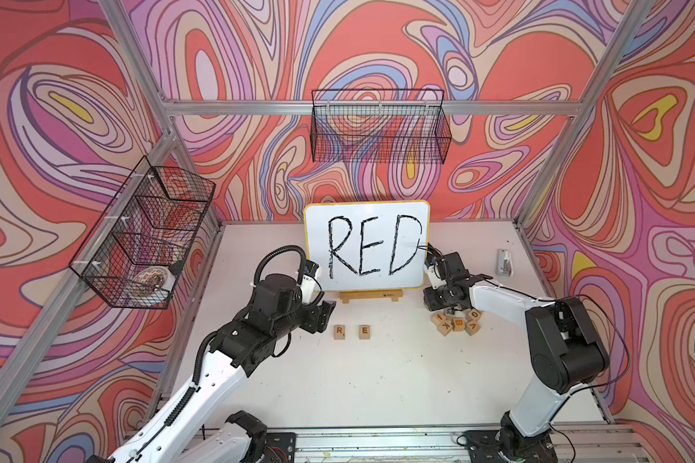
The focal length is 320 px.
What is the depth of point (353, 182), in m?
1.141
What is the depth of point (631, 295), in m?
0.763
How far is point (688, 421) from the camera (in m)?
0.641
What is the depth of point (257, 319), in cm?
55.4
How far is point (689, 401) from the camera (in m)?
0.636
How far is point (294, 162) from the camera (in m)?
1.073
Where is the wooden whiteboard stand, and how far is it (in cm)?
(345, 296), 96.7 cm
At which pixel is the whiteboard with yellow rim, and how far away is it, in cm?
(355, 245), 91.4 cm
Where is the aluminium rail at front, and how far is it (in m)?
(574, 448), 0.666 m
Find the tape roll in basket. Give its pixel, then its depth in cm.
(160, 276), 73.9 cm
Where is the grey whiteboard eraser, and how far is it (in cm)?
(504, 259), 108.4 cm
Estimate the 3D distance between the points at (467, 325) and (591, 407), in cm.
35.3
